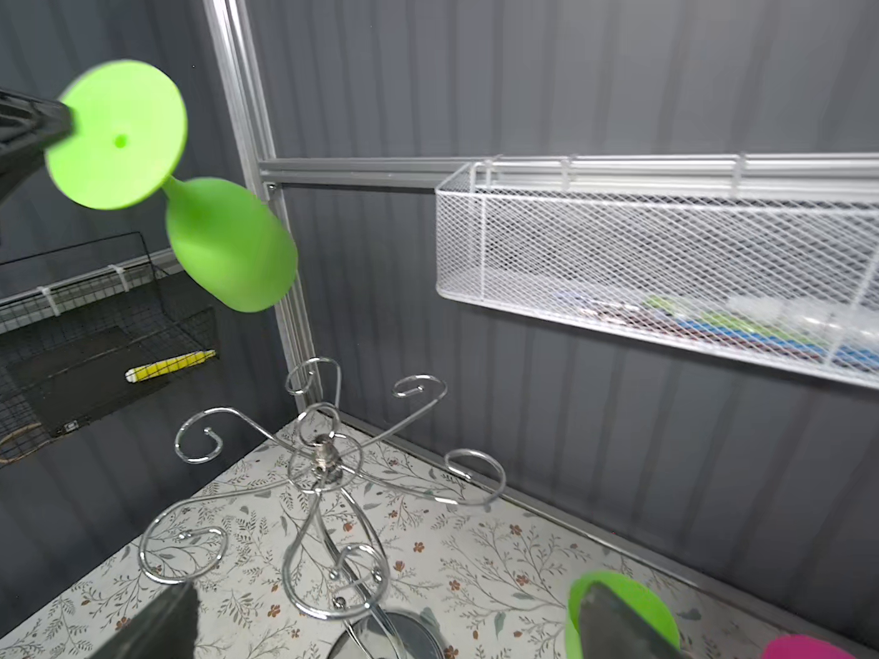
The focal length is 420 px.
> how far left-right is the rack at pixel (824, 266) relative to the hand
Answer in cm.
right by 30.2 cm
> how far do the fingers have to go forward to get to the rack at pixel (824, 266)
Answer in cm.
roughly 22.0 cm
